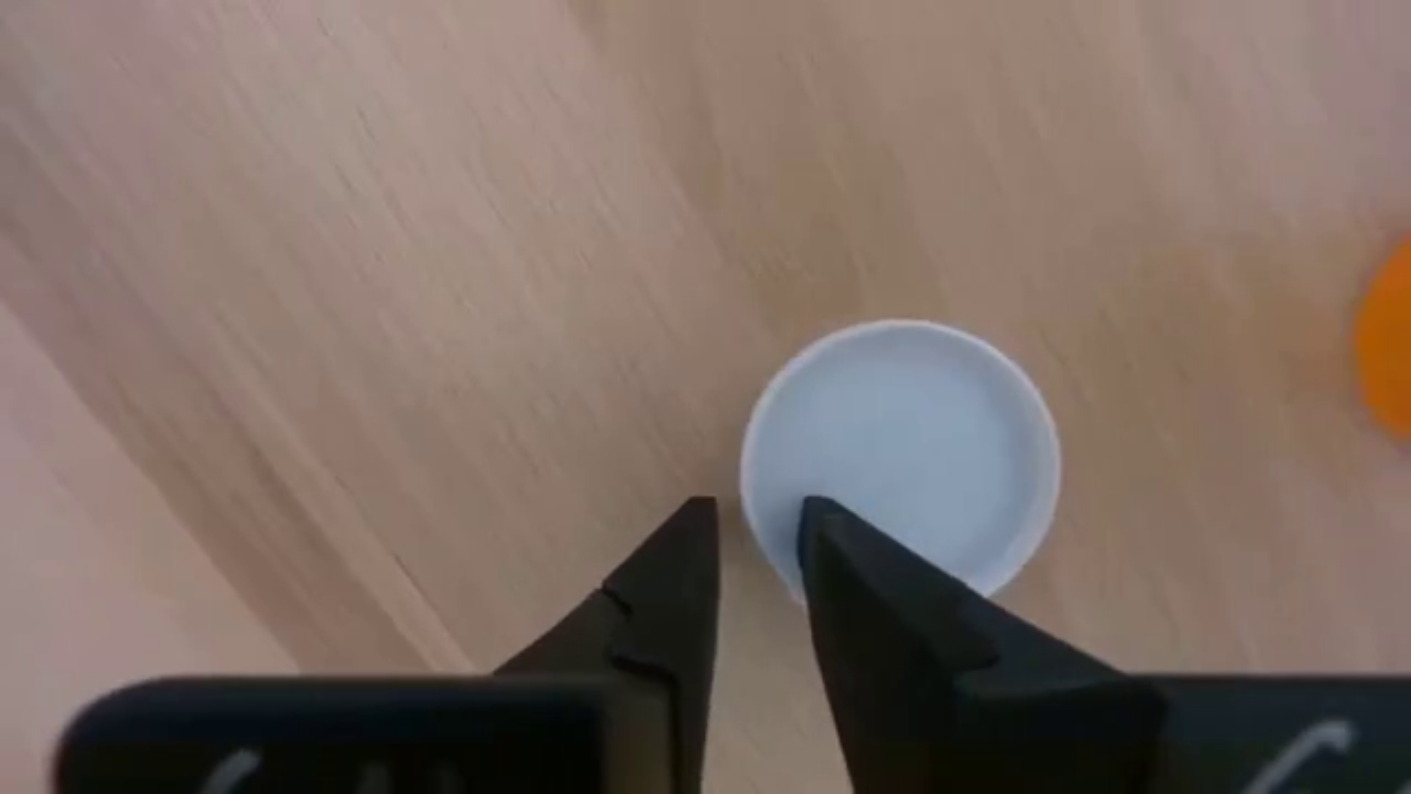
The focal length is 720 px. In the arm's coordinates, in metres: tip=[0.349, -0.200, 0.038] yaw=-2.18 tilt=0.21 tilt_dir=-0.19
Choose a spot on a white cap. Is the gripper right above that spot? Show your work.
White cap: pixel (898, 422)
Where the gripper would land: (765, 480)
Gap right in the picture ≈ 0.024 m
Gap up in the picture ≈ 0.012 m
Picture right, in the arm's axes = (cos(yaw), sin(yaw)) = (cos(-2.18), sin(-2.18)) = (-0.572, -0.820)
Picture up, in the arm's axes = (-sin(yaw), cos(yaw)) = (0.820, -0.572)
Move = gap right × picture right + gap up × picture up = 0.024 × (-0.572, -0.820) + 0.012 × (0.820, -0.572) = (-0.004, -0.027) m
Goal = tip + move = (0.349, -0.200) + (-0.004, -0.027) = (0.345, -0.227) m
Distance to move = √((-0.004)² + (-0.027)²) = 0.027 m
Lined up (within 0.02 m)? 0.027 ≥ 0.02, so no
